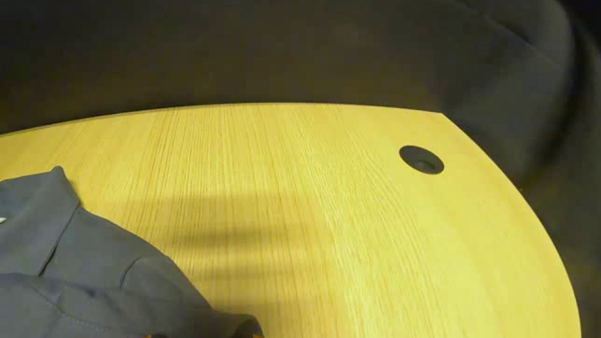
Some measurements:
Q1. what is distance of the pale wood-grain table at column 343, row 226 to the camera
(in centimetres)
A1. 24.6cm

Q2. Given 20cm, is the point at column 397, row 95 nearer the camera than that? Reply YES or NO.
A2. NO

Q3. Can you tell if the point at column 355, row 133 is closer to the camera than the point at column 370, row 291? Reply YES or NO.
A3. NO

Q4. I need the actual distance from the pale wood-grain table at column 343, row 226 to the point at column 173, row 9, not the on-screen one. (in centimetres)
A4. 28.6cm

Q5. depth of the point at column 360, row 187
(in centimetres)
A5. 29.2cm

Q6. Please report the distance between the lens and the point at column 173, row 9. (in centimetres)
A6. 25.0cm

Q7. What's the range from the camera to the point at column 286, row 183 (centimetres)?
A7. 27.9cm

